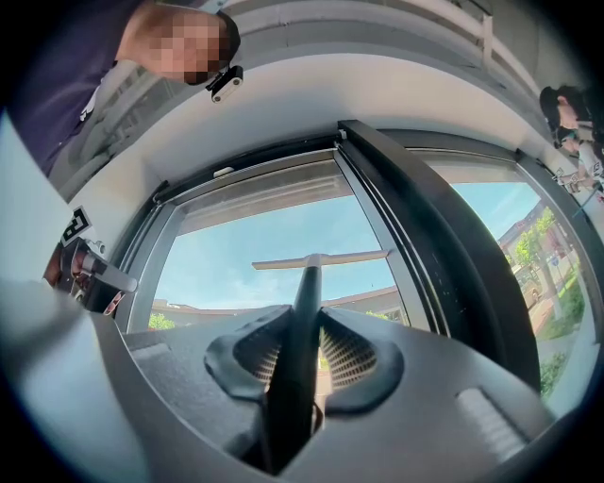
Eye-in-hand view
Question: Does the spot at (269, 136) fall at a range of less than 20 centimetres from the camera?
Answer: No

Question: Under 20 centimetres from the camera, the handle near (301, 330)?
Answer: Yes

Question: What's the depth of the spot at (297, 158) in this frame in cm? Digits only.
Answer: 40.2

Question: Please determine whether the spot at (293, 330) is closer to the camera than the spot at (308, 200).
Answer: Yes

